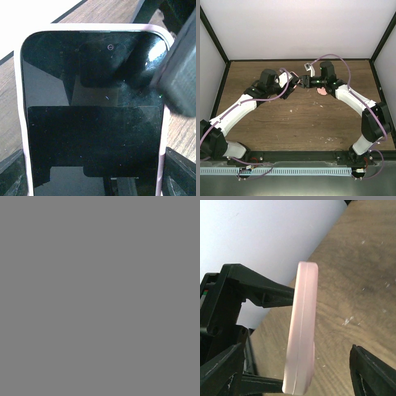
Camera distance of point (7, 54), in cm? 47.3 centimeters
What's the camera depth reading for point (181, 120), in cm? 32.4 centimeters
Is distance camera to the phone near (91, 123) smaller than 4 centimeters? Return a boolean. False
